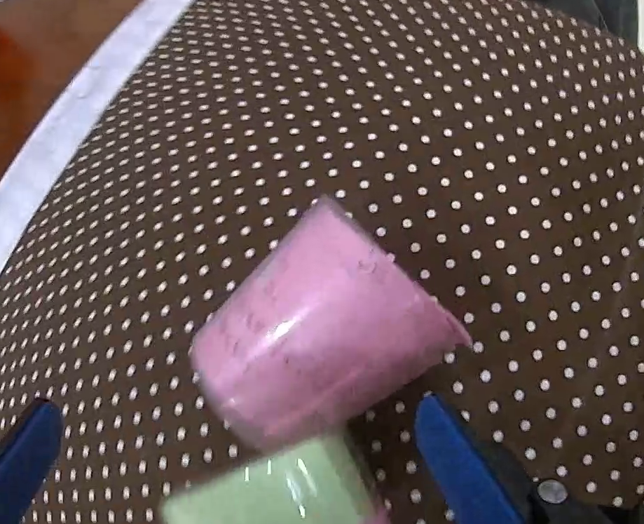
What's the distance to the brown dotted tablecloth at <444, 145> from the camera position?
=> roughly 20.6 cm
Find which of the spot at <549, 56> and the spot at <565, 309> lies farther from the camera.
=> the spot at <549, 56>
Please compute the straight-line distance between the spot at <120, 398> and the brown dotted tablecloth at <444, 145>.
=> roughly 21.0 cm
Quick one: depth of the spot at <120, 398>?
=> roughly 19.7 cm
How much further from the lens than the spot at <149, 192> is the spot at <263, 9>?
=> roughly 4.1 cm
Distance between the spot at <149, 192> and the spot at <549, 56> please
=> roughly 25.8 cm
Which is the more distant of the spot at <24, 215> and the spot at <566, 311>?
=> the spot at <24, 215>
